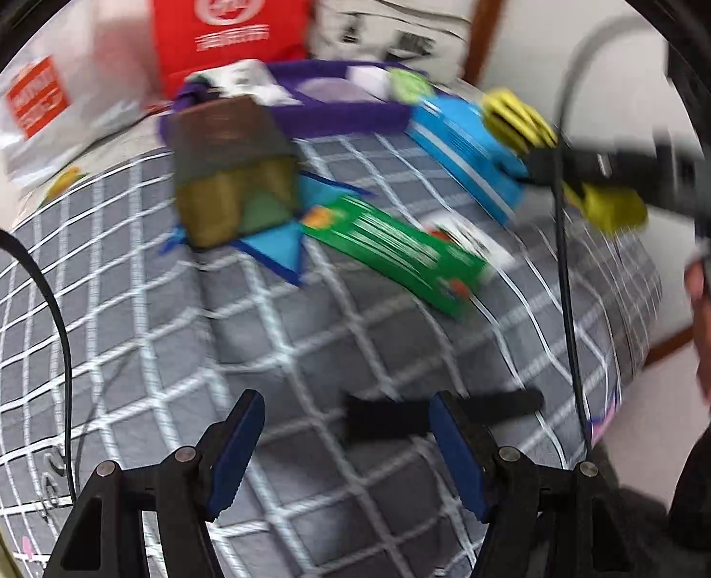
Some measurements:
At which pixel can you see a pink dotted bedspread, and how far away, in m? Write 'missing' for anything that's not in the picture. missing
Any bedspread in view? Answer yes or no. Yes
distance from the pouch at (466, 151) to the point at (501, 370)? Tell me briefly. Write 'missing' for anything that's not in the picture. I get 0.195 meters.
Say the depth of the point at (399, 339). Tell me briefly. About 0.169 meters from the camera.
